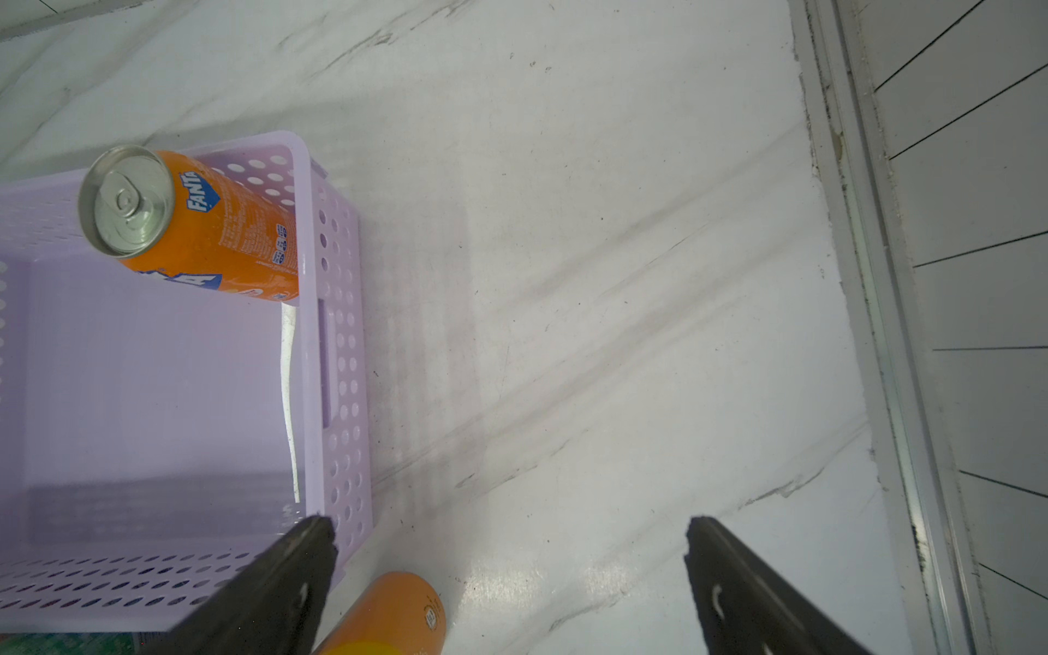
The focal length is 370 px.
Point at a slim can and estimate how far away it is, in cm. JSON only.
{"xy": [169, 216], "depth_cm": 18.2}
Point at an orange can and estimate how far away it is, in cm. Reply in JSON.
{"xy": [394, 621], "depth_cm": 21.0}
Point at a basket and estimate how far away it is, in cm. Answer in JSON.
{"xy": [161, 383], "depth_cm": 30.2}
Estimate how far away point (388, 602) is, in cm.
22.4
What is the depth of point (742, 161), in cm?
26.3
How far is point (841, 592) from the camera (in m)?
0.232
